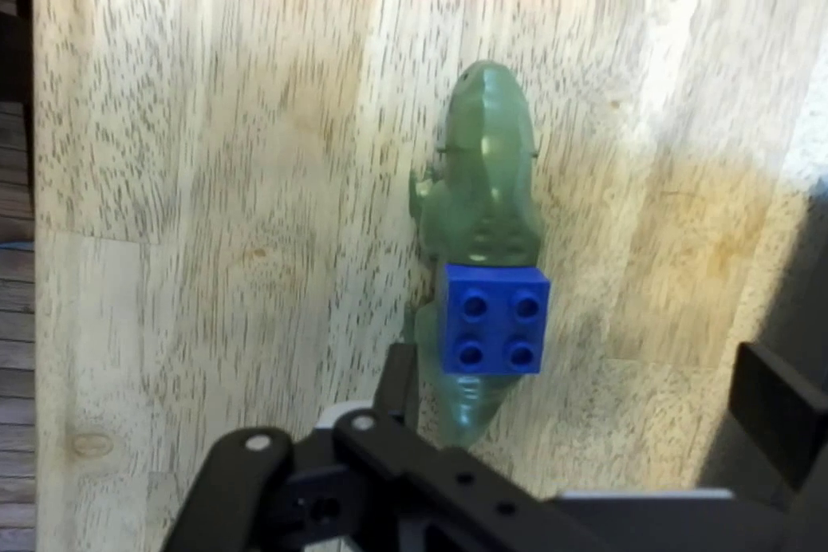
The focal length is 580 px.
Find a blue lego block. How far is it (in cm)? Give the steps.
Location: (496, 319)
Edge pixels: (492, 375), (497, 267)
Apparent size = sqrt((497 - 492)**2 + (375 - 267)**2) = 108 px
True size ~ 3.7 cm
Distance = focal length * true size / apparent size = 580 * 3.7 / 108 = 19.9 cm
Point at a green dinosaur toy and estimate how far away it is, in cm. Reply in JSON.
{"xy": [490, 160], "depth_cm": 19.4}
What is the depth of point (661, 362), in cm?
29.1
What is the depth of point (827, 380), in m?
0.25
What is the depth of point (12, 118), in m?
0.98
